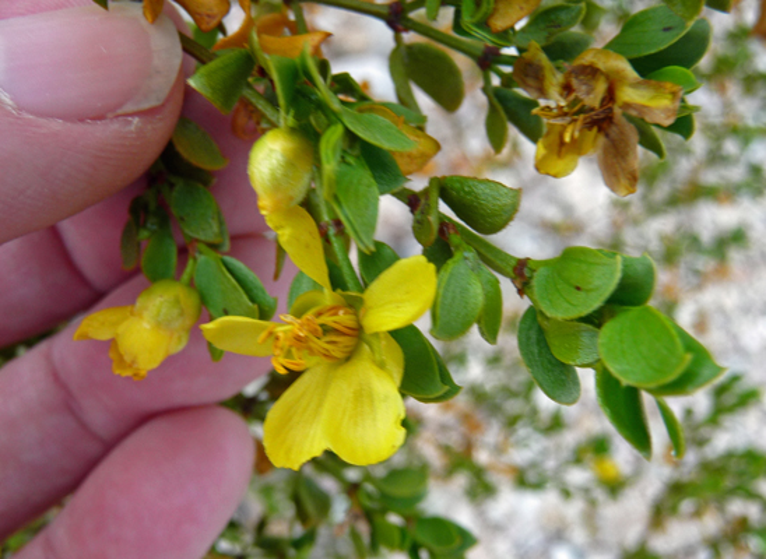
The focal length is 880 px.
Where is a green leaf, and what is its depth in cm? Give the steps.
Pixel: (545, 362)
Opposite edges: (522, 316), (571, 404)
Size in the image = sqrt((571 - 522)^2 + (404 - 316)^2) = 101 px
Actual size ≈ 1.0 cm
Depth = focal length * actual size / size in the image = 880 * 1.0 / 101 = 8.7 cm
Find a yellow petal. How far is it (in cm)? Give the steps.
Pixel: (364, 411)
Opposite edges: (358, 345), (366, 464)
Size in the image = sqrt((366 - 358)^2 + (464 - 345)^2) = 119 px
Actual size ≈ 1.2 cm
Depth = focal length * actual size / size in the image = 880 * 1.2 / 119 = 8.9 cm
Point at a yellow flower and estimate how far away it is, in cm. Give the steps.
Pixel: (336, 365)
Opposite edges: (271, 460), (414, 256)
Size in the image = sqrt((414 - 271)^2 + (460 - 256)^2) = 249 px
Actual size ≈ 2.5 cm
Depth = focal length * actual size / size in the image = 880 * 2.5 / 249 = 8.8 cm
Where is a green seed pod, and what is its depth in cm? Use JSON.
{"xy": [281, 169], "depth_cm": 8.4}
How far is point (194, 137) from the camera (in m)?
0.113
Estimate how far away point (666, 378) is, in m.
0.074
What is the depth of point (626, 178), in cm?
9.9
